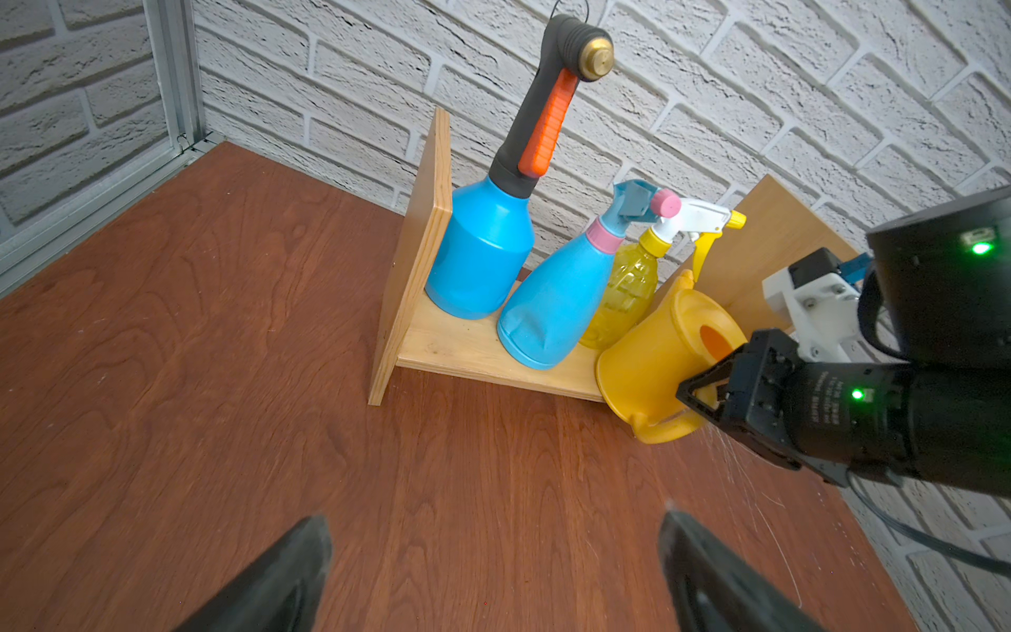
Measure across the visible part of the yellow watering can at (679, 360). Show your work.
True span ≈ 14.5 cm
Opposite edges: (622, 418), (727, 313)
Span in pixels = √((727 - 622)² + (418 - 313)²) = 148 px
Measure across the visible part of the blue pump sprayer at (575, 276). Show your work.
True span ≈ 19.2 cm
Opposite edges: (515, 358), (647, 182)
Span in pixels = √((647 - 515)² + (358 - 182)²) = 220 px
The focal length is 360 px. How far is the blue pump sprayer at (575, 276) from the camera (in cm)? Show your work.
Distance from the camera = focal length · true span / span in pixels = 360 · 19.2 / 220 = 31.4 cm
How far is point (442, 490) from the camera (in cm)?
33.7
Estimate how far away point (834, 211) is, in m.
0.582
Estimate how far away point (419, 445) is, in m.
0.355
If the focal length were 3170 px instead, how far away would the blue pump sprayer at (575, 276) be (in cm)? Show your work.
Distance from the camera = focal length · true span / span in pixels = 3170 · 19.2 / 220 = 276.7 cm
